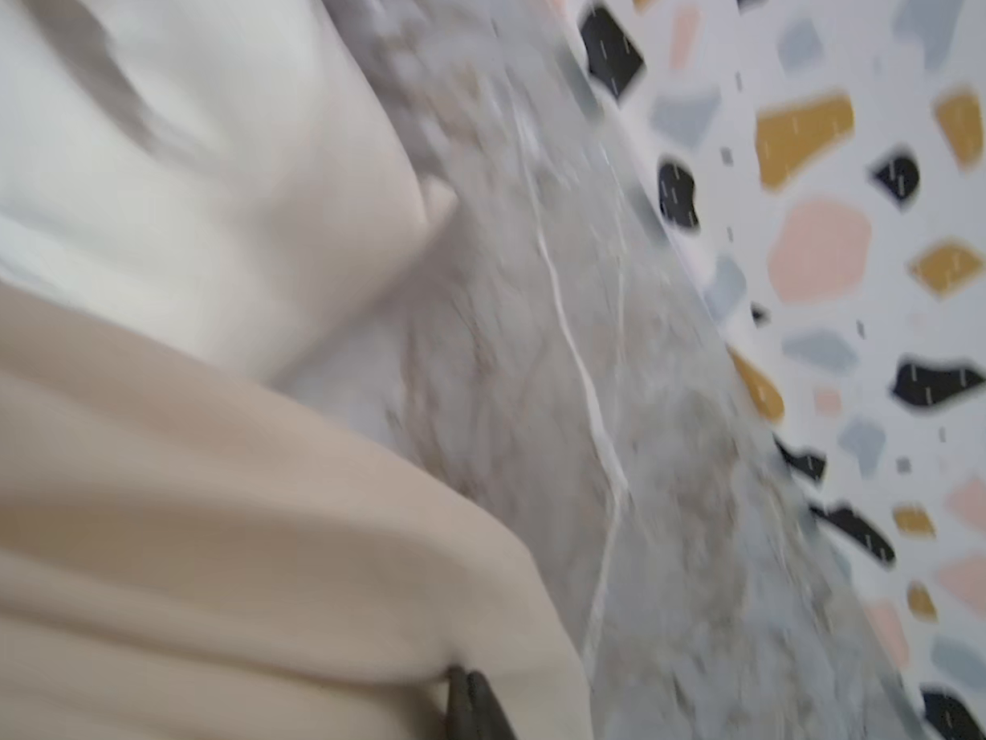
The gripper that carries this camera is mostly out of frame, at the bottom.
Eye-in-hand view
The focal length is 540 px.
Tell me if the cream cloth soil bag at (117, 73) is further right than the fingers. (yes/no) no
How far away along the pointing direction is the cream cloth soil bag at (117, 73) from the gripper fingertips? About 4.2 inches.
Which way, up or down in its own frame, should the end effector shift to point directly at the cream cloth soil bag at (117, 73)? Up.
